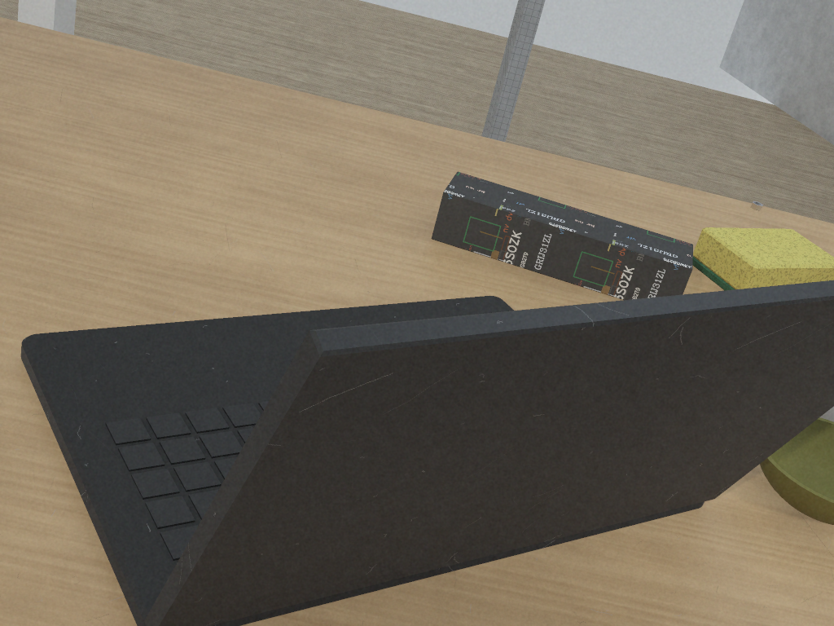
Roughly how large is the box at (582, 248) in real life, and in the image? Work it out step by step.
Actual size ~ 18.3 cm
Edge pixels: (440, 204), (687, 281)
Size in pixels = sqrt((687 - 440)**2 + (281 - 204)**2) = 259 px
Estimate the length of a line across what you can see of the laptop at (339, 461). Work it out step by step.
Actual size ~ 33.4 cm
Edge pixels: (76, 484), (812, 422)
Size in pixels = sqrt((812 - 76)**2 + (484 - 422)**2) = 739 px
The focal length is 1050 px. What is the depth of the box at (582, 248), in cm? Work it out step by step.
Distance = focal length * actual size / size in pixels = 1050 * 18.3 / 259 = 74.2 cm
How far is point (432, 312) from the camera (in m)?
0.647
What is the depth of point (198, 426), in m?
0.493
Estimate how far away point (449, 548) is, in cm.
43.6
